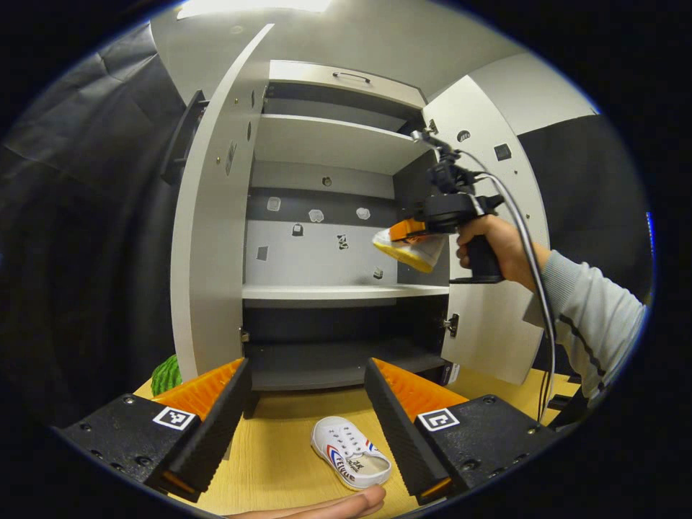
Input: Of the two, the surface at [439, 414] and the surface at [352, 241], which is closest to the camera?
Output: The surface at [439, 414].
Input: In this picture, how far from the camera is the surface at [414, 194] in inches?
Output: 25.6 in.
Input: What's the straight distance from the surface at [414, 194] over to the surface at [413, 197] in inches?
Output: 0.4 in.
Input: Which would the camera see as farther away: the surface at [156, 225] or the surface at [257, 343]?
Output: The surface at [156, 225].
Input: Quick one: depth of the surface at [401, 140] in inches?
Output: 21.2 in.
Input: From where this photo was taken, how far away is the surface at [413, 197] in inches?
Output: 25.7 in.
